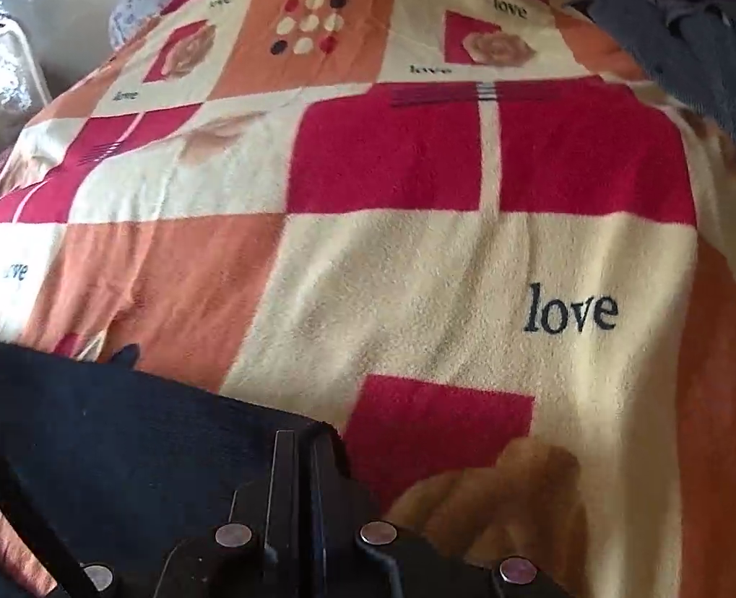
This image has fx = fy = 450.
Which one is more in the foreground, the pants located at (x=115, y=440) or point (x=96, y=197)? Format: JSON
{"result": "pants located at (x=115, y=440)"}

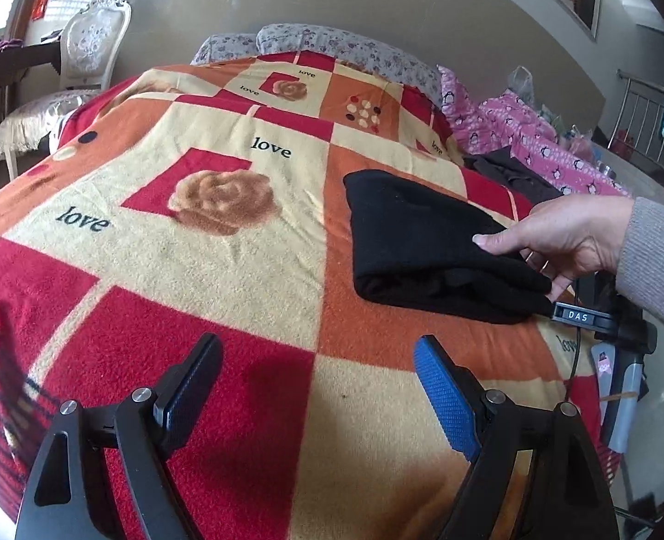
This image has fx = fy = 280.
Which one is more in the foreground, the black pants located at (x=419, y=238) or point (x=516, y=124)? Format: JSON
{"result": "black pants located at (x=419, y=238)"}

